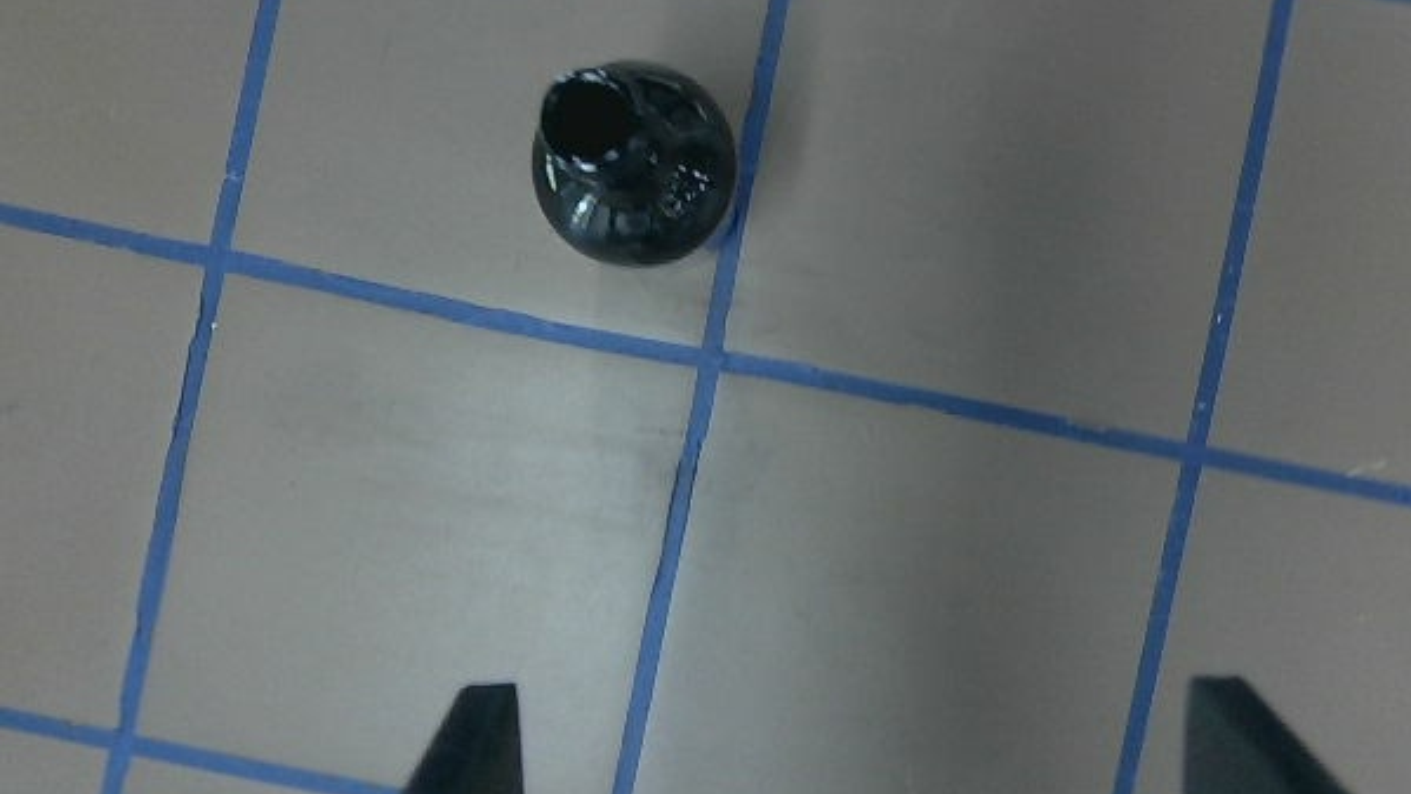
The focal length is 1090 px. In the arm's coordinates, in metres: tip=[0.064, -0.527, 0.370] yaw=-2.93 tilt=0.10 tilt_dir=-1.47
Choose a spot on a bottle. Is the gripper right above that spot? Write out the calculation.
Bottle: pixel (656, 194)
Going straight down, the gripper lands at: (779, 428)
Error right in the picture ≈ -0.045 m
Error up in the picture ≈ 0.098 m
Picture right, in the arm's axes = (cos(yaw), sin(yaw)) = (cos(-2.93), sin(-2.93)) = (-0.978, -0.210)
Picture up, in the arm's axes = (-sin(yaw), cos(yaw)) = (0.210, -0.978)
Move = error right * picture right + error up * picture up = -0.045 * (-0.978, -0.210) + 0.098 * (0.210, -0.978) = (0.065, -0.086) m
Goal = tip + move = (0.064, -0.527) + (0.065, -0.086) = (0.129, -0.613) m
Distance to move = sqrt(0.065^2 + (-0.086)^2) = 0.108 m
Lined up (within 0.02 m)? 0.108 >= 0.02, so no
